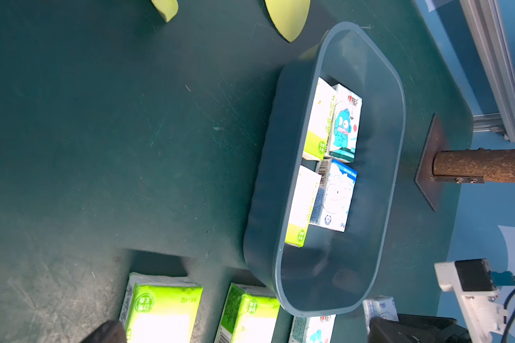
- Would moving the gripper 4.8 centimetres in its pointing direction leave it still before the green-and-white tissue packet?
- yep
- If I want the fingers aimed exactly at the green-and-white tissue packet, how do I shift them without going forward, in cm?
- 0.4 centimetres left and 12.1 centimetres down
